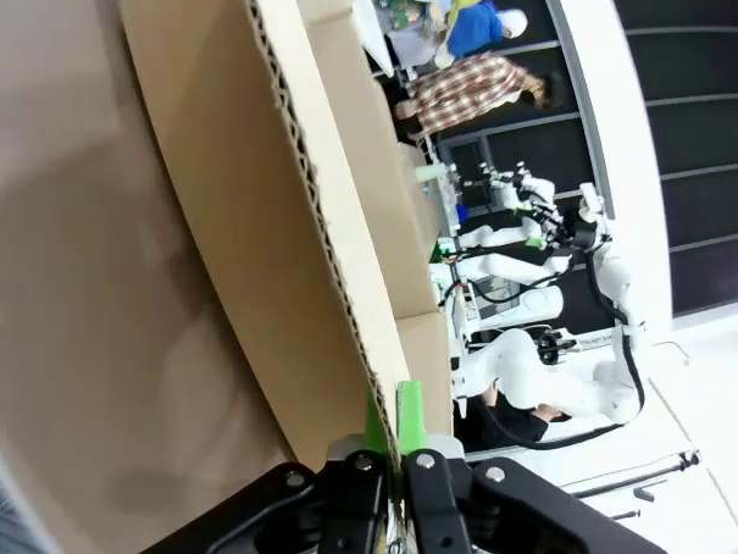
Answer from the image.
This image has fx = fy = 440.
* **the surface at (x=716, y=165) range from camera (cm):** 393
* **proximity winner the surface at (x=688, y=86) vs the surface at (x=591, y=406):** surface at (x=591, y=406)
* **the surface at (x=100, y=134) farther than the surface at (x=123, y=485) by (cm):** 3
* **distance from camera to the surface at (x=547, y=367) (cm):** 109
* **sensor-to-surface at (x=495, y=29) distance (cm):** 245
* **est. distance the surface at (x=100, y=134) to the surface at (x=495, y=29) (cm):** 288
